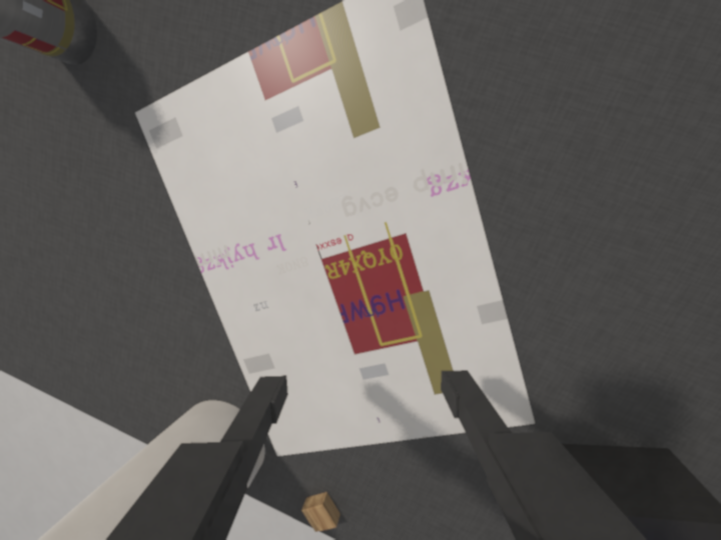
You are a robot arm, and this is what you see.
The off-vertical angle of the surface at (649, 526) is 90°.
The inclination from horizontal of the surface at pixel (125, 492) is 89°.
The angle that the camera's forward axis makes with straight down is 18°.
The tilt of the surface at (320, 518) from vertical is 90°.
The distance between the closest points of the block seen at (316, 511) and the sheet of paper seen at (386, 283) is 4.0 centimetres.
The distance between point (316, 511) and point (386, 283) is 20.5 centimetres.
